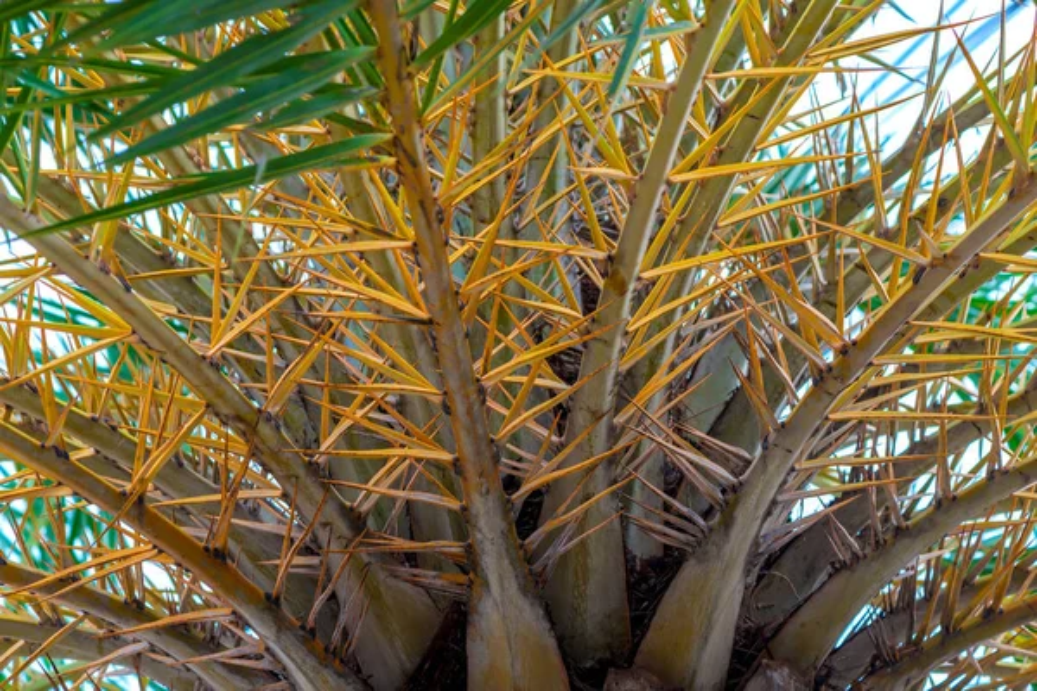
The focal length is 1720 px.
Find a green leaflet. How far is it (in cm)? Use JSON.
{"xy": [241, 180], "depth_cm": 156.8}
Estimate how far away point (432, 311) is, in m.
1.973
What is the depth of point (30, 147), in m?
2.013
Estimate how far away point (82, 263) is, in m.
2.055
